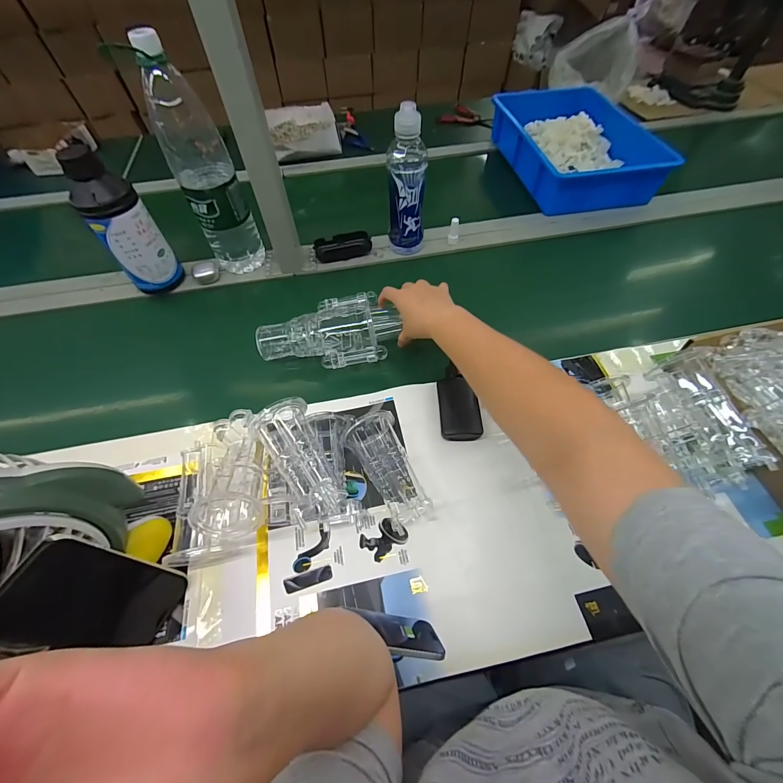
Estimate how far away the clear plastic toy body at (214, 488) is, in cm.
40.7
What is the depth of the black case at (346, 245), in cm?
70.5
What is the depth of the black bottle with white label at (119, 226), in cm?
57.3
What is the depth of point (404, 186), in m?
0.59
